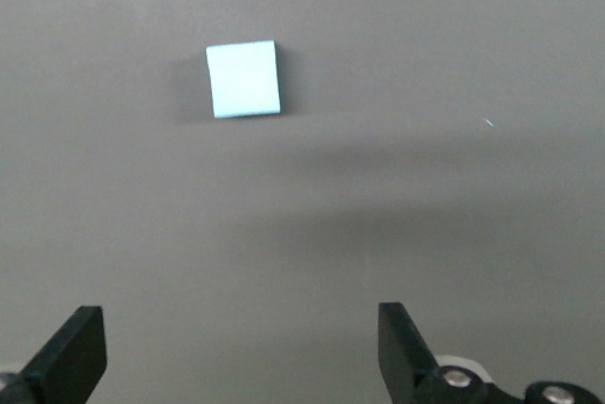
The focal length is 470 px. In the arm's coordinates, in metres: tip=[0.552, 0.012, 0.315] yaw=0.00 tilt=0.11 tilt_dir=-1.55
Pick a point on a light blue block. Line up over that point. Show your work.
Light blue block: at (243, 69)
Going straight down, the gripper lands at: (262, 155)
Offset right in the picture ≈ -0.013 m
Offset up in the picture ≈ 0.087 m
Picture right, in the arm's axes = (cos(yaw), sin(yaw)) = (cos(0.00), sin(0.00)) = (1.000, 0.000)
Picture up, in the arm's axes = (-sin(yaw), cos(yaw)) = (0.000, 1.000)
Move = offset right * picture right + offset up * picture up = -0.013 * (1.000, 0.000) + 0.087 * (0.000, 1.000) = (-0.013, 0.087) m
New position = tip + move = (0.552, 0.012) + (-0.013, 0.087) = (0.539, 0.099) m
Distance to move = sqrt((-0.013)^2 + 0.087^2) = 0.088 m
Lined up to begin with (within 0.02 m)? 0.088 >= 0.02, so no
